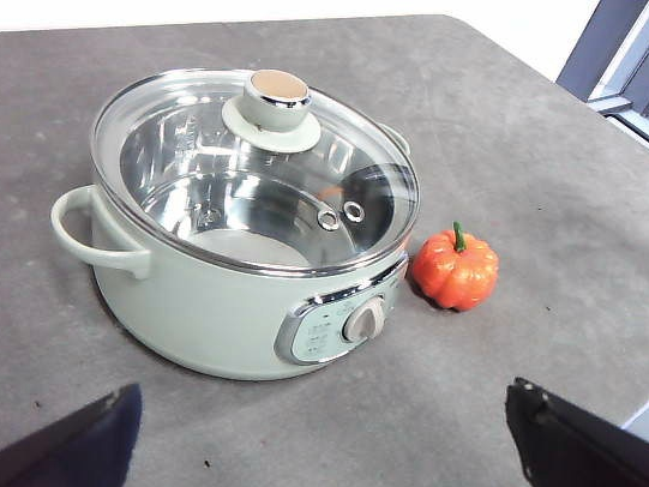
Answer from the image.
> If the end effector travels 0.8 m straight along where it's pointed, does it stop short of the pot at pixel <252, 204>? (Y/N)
N
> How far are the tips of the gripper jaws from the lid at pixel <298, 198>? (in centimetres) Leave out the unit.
39.4
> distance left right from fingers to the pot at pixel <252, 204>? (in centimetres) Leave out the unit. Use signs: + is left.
+7.0
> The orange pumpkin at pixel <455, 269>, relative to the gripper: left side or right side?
right
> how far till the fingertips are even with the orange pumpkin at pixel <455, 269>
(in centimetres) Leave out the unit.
37.5
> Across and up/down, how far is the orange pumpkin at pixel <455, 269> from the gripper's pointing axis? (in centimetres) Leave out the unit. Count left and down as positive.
(-12.2, +9.2)
